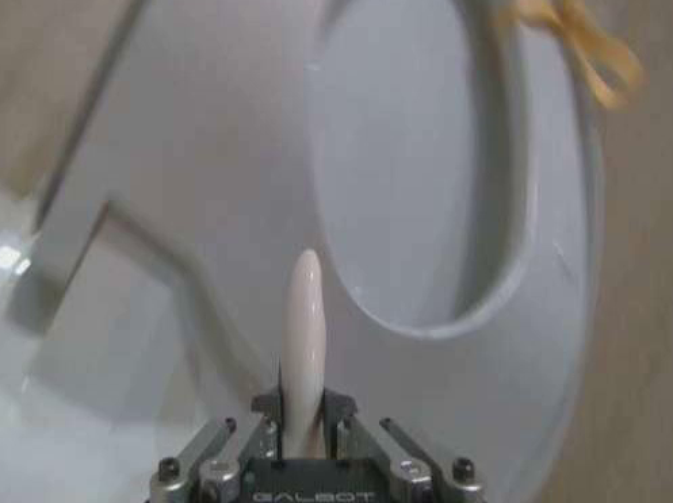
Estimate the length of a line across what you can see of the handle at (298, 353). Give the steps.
Real size ≈ 1.9 cm
Edge pixels: (282, 353), (325, 353)
Size in the image = 325 - 282 = 43 px
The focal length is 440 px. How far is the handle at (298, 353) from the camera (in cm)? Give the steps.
Depth = focal length · real size / size in the image = 440 · 1.9 / 43 = 19.4 cm
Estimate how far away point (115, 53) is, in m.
0.232
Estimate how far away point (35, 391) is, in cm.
23.8
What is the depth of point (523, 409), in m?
0.340
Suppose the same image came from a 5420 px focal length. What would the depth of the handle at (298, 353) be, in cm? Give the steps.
Depth = focal length · real size / size in the image = 5420 · 1.9 / 43 = 239.5 cm
